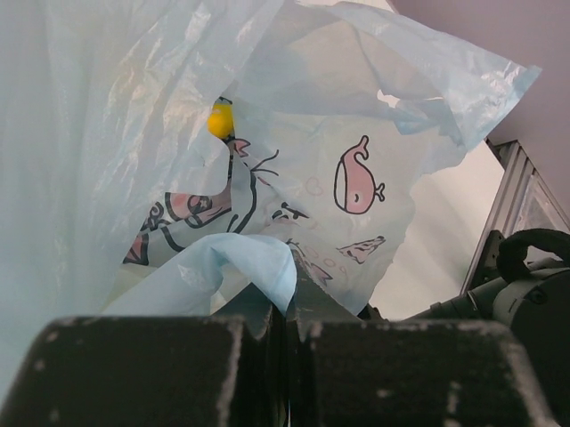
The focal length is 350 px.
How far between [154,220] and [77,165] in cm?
8.0

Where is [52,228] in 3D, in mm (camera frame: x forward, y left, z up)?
(292, 194, -12)

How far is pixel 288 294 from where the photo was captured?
0.319 feet

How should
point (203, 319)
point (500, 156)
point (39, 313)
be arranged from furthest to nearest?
point (500, 156)
point (39, 313)
point (203, 319)

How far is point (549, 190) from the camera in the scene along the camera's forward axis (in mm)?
716

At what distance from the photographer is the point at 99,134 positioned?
1.015 ft

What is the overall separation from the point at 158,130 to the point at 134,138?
2.2 centimetres

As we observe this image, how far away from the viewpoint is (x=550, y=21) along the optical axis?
1.685 ft

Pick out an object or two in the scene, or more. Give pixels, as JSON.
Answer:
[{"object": "bag", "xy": [254, 261]}]

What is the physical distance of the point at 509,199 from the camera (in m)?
0.634

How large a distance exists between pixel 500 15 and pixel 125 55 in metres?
0.548

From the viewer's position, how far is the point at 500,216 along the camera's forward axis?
0.609 metres

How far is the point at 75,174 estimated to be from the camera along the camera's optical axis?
0.304 metres

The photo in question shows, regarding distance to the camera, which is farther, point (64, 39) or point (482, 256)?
point (482, 256)

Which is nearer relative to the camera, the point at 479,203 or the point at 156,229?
the point at 156,229

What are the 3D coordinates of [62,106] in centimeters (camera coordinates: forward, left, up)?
(30.9, 19.6, 9.4)

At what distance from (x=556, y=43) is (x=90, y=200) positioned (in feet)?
2.190

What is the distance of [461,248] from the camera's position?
0.544 m
